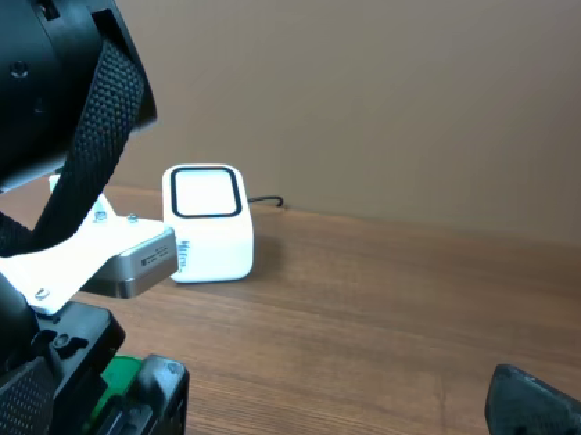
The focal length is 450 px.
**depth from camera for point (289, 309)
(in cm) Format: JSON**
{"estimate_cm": 42.8}

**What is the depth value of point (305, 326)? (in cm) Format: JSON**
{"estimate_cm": 40.9}

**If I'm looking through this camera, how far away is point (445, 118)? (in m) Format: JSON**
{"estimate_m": 0.563}

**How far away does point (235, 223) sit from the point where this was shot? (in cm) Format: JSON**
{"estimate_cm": 45.1}

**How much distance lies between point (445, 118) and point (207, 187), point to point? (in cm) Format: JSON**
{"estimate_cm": 30.6}

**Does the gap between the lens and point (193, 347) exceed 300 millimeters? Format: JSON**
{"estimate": true}

